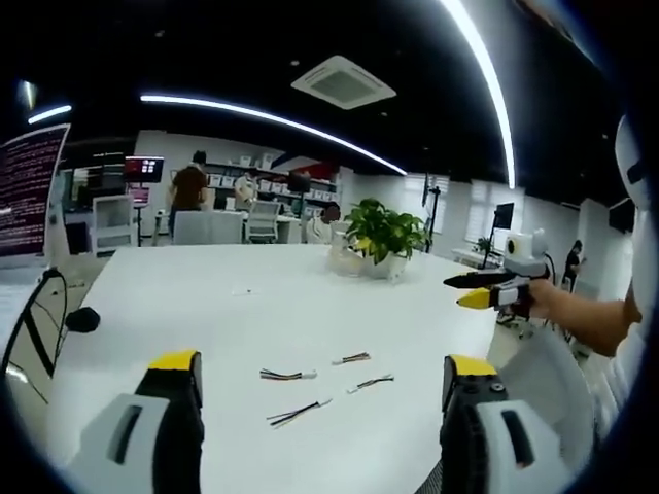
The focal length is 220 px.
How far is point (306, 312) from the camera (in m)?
0.53
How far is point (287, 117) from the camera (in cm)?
360.2
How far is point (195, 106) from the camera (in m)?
3.02
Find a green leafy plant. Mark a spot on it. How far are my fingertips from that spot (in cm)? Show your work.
Where the fingertips would meet: pixel (322, 340), depth ≈ 12.4 cm
Green leafy plant: pixel (378, 231), depth ≈ 85.2 cm
Ahead = object depth - fingertip depth = 85.2 - 12.4 = 72.8 cm
Right of the fingertips ≈ 20.9 cm
Down from the fingertips ≈ -15.1 cm
Total distance = √(ahead² + right² + down²) = √(72.8² + 20.9² + (-15.1)²) = 77.2 cm
